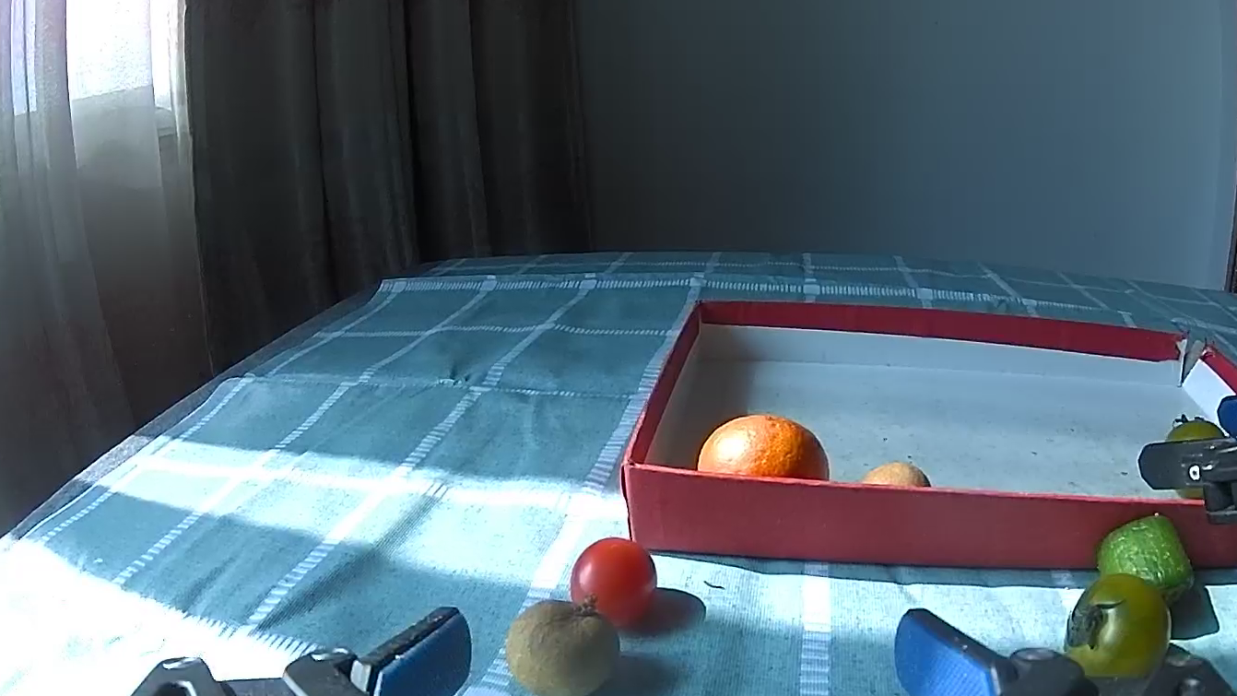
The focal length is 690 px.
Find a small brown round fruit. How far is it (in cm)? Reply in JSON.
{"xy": [560, 646], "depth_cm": 16.7}
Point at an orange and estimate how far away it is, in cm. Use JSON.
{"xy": [759, 447], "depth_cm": 22.2}
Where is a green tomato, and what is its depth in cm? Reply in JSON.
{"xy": [1118, 630], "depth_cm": 15.5}
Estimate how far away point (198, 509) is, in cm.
25.9
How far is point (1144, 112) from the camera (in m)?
0.85
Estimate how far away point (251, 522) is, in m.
0.25
